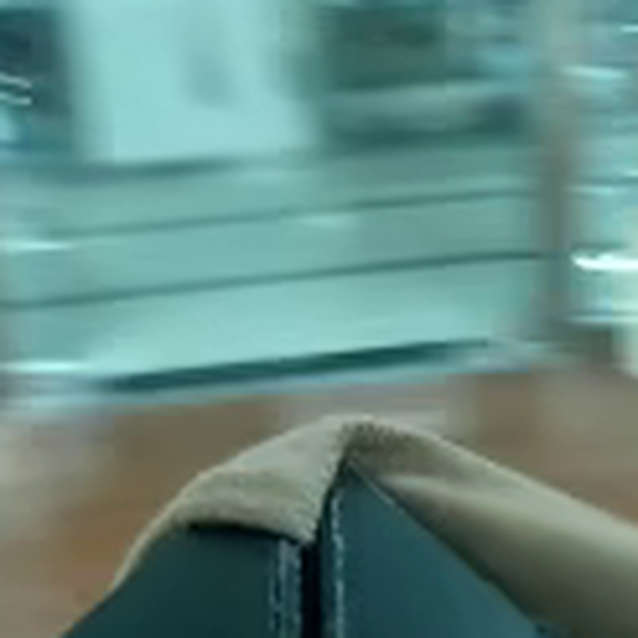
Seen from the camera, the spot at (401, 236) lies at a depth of 116 centimetres.
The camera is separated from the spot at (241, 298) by 116 centimetres.
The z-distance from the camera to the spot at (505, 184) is 115 centimetres.
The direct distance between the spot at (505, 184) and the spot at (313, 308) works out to 21 centimetres.
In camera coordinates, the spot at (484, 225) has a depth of 116 centimetres.
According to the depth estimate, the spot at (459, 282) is 117 centimetres from the camera.
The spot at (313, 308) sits 117 centimetres from the camera.
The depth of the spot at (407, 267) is 117 centimetres.
